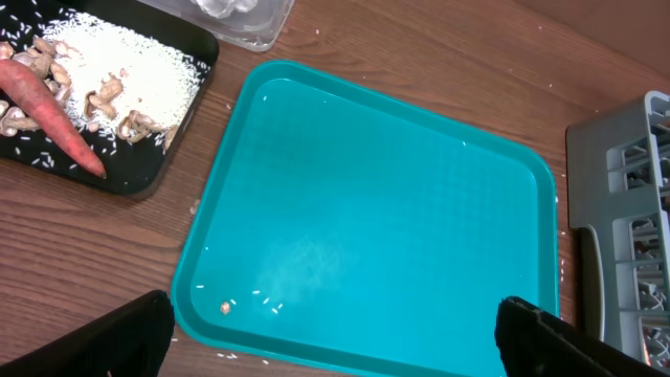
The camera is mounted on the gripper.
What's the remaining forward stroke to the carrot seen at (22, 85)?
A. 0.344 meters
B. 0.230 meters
B. 0.230 meters

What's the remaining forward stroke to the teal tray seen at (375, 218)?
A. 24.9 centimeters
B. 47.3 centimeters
A. 24.9 centimeters

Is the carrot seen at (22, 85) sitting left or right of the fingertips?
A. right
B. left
B. left

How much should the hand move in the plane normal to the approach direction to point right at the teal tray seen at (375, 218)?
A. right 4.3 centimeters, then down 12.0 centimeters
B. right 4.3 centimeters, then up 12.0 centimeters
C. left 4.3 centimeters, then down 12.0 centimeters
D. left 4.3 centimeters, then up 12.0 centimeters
A. right 4.3 centimeters, then down 12.0 centimeters

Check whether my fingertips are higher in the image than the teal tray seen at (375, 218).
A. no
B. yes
A. no

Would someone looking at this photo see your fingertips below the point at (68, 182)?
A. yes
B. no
A. yes

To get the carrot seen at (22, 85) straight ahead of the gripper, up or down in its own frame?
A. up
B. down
A. up

